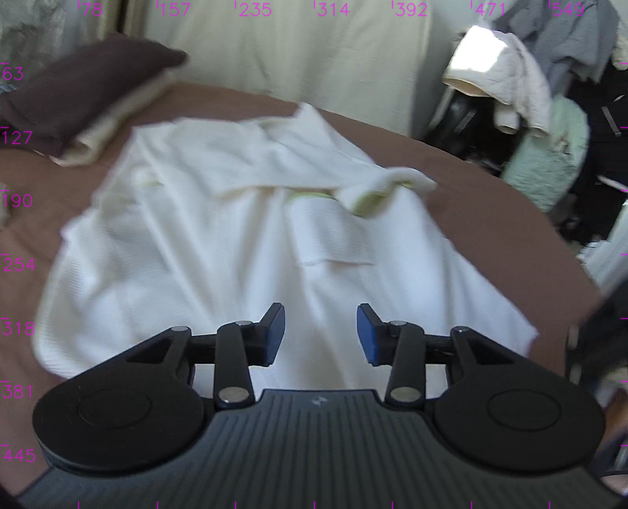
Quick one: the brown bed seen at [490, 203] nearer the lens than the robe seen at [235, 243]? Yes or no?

no

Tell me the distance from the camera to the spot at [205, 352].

about 8.6 centimetres

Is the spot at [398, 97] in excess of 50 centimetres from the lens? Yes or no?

yes

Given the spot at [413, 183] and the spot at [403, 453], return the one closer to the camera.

the spot at [403, 453]

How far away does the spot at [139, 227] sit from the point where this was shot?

about 23.3 centimetres

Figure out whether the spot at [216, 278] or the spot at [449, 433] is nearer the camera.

the spot at [449, 433]

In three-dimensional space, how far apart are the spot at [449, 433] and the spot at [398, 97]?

about 96.1 centimetres

